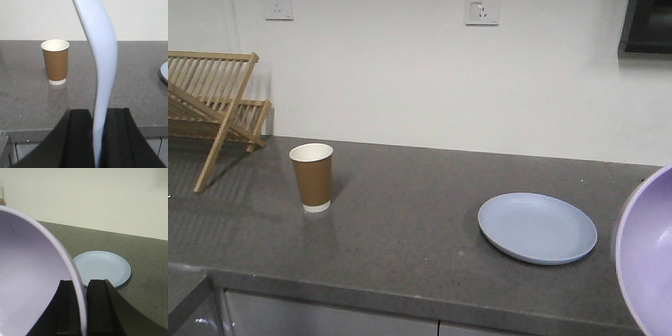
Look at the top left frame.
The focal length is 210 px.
How far does the camera sit from the surface at (123, 6)?
A: 372.3 cm
B: 97.2 cm
C: 190.2 cm
B: 97.2 cm
What's the distance between the spoon near (104, 53) and the surface at (99, 18)? (in centimetres)
1.6 cm.
Work out whether the spoon near (104, 53) or the surface at (35, 118) is the more distant one.
A: the spoon near (104, 53)
B: the surface at (35, 118)
B: the surface at (35, 118)
What's the range from the camera to the surface at (62, 59)?
A: 134.8 cm
B: 66.3 cm
B: 66.3 cm
What's the depth to the surface at (18, 56)?
A: 89.5 cm
B: 193.6 cm
A: 89.5 cm
depth of the surface at (5, 39) relative to the surface at (56, 85), how much more
A: 20.2 cm
B: 56.7 cm
C: 33.9 cm
D: 12.1 cm
C: 33.9 cm
How far away from the viewer does the surface at (99, 18) sit?
A: 3.0 cm
B: 9.8 cm
C: 5.4 cm
B: 9.8 cm
